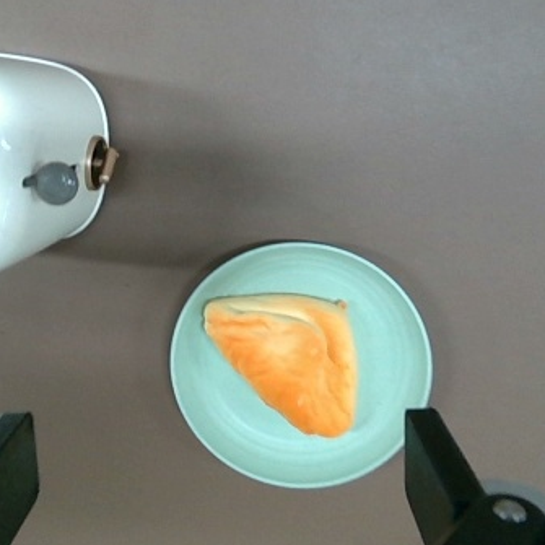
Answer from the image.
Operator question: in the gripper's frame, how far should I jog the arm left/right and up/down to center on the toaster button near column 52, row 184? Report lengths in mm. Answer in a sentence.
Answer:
Go 109 mm to the left and 33 mm up.
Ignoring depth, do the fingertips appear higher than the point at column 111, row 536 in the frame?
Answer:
Yes.
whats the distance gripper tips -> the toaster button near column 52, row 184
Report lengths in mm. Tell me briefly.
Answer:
Around 226 mm, I'd say.
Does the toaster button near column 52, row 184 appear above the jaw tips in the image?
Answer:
Yes.
